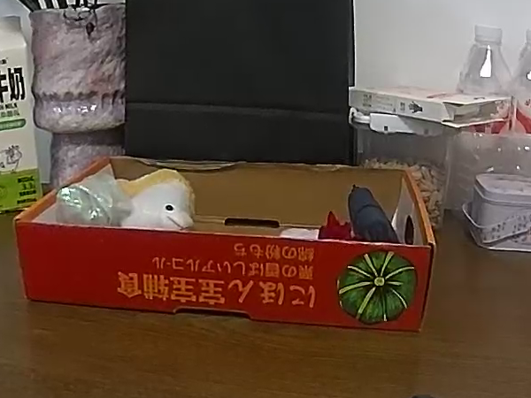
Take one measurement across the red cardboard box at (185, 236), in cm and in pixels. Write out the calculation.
Real size ~ 32.4 cm
Edges: (15, 226), (432, 252)
Size in pixels = sqrt((432 - 15)**2 + (252 - 226)**2) = 418 px
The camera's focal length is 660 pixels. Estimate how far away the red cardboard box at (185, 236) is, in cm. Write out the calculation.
Distance = focal length * real size / size in pixels = 660 * 32.4 / 418 = 51.2 cm
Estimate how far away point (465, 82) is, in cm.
70.4
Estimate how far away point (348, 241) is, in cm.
46.7
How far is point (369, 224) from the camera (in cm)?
49.9
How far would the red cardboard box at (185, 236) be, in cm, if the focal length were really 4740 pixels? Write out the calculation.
Distance = focal length * real size / size in pixels = 4740 * 32.4 / 418 = 367.4 cm
